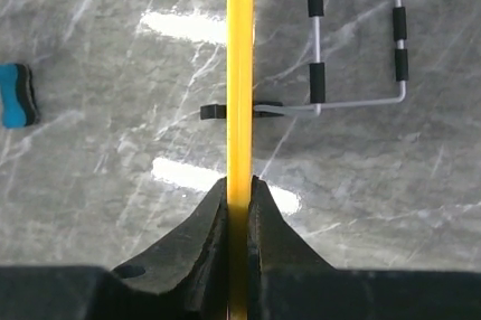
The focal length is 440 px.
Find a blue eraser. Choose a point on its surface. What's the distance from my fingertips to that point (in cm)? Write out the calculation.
Where the fingertips would meet: pixel (241, 189), depth ≈ 14.9 cm
Blue eraser: pixel (13, 77), depth ≈ 47.5 cm
Forward = object depth - fingertip depth = 47.5 - 14.9 = 32.6 cm
Right of the fingertips ≈ -25.9 cm
Down from the fingertips ≈ -8.0 cm
Straight-line distance = √(forward² + right² + down²) = √(32.6² + (-25.9)² + (-8.0)²) = 42.4 cm
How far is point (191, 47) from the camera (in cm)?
42.4
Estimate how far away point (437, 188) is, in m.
0.364
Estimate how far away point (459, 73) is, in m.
0.348
